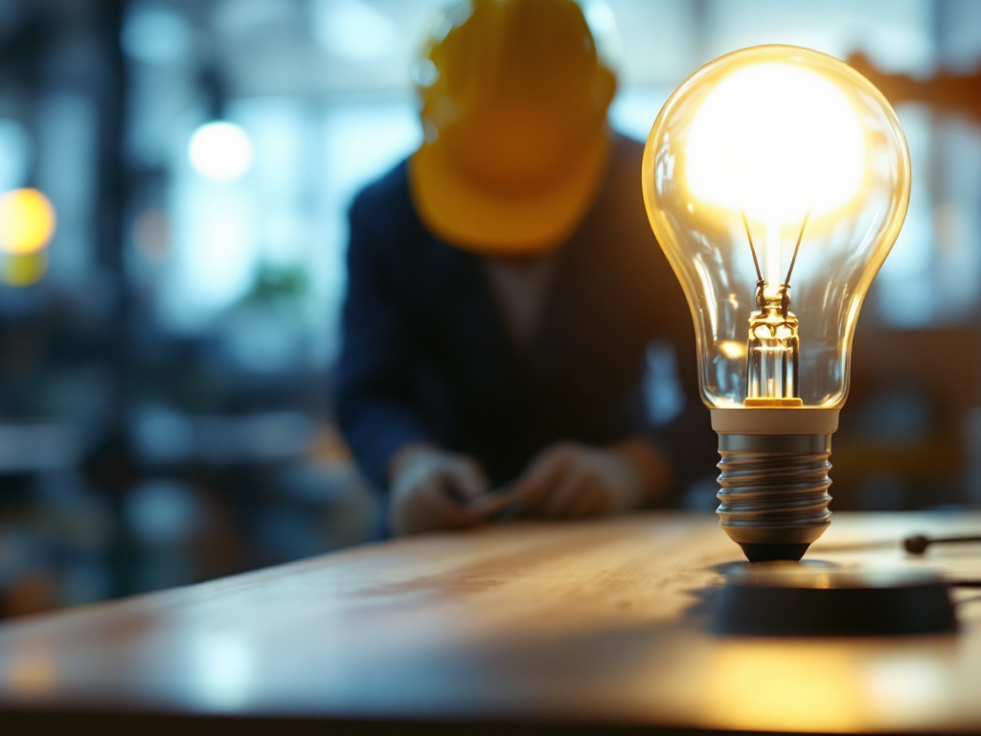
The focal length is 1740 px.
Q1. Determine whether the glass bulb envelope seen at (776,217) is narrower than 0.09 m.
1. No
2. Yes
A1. 2

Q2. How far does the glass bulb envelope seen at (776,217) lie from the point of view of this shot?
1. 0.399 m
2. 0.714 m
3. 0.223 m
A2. 1

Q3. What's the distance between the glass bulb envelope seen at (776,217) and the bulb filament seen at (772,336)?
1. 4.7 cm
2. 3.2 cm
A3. 2

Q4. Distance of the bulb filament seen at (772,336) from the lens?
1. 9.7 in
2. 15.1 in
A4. 2

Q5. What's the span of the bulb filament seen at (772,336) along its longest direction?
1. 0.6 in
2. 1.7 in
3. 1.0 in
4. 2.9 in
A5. 2

